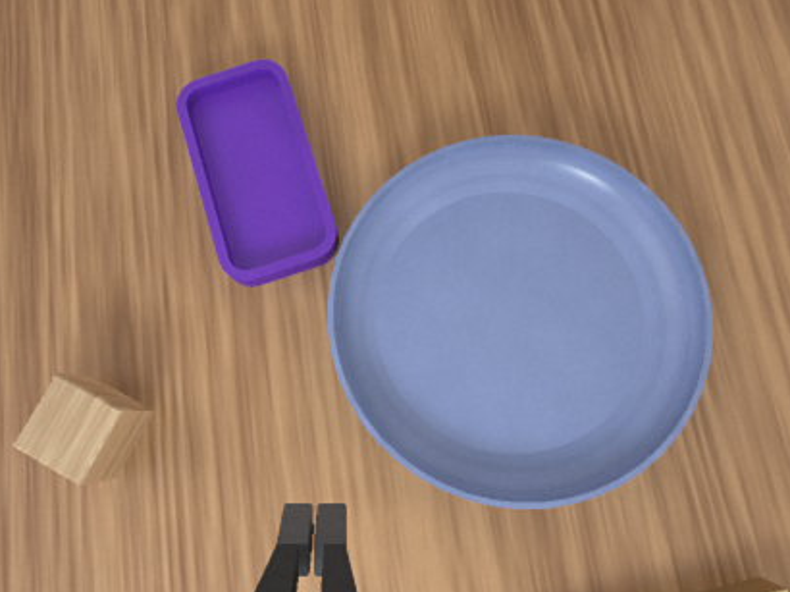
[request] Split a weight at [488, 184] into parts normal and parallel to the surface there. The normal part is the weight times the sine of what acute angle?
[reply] 68 deg
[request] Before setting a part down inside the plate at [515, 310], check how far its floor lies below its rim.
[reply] 1.7cm
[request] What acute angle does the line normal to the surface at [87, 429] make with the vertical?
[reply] 0 deg
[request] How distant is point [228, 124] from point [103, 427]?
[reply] 15.4cm
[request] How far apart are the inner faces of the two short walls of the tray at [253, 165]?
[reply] 9.6cm
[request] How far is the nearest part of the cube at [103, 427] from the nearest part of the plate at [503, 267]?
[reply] 8.7cm
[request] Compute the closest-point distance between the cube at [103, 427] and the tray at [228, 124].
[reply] 7.0cm
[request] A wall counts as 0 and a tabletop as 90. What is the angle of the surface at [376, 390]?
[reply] 61 deg
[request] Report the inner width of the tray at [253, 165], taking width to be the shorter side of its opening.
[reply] 4.7cm
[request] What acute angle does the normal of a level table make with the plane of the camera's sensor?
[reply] 78 deg
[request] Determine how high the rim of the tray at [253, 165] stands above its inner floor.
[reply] 0.9cm
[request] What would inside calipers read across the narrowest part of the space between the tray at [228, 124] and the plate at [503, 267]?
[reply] 0.6cm
